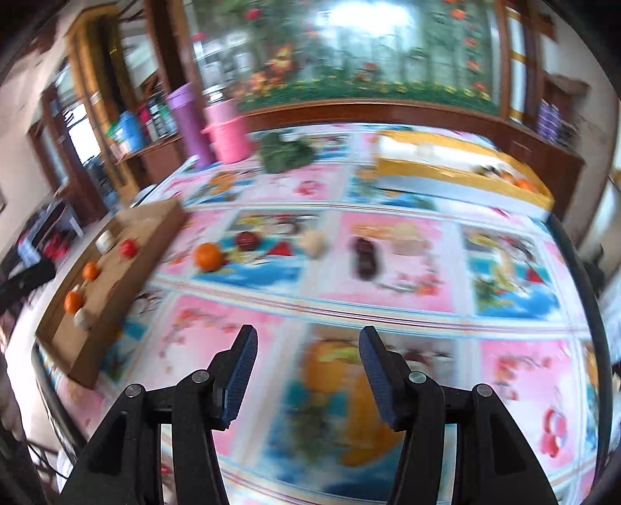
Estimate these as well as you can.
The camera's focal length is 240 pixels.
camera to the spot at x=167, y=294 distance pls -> Maybe 24.1 cm.
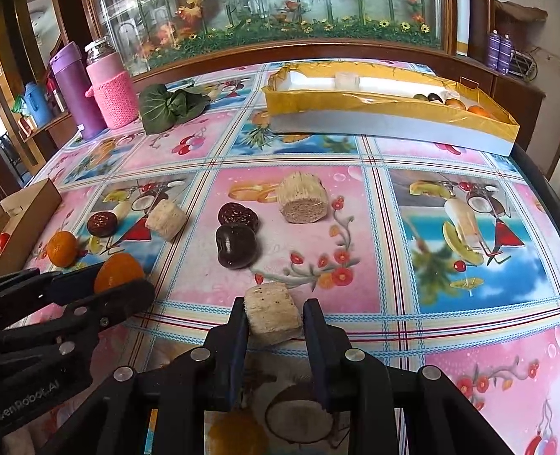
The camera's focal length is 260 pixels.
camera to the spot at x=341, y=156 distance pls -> Maybe 22.1 cm.
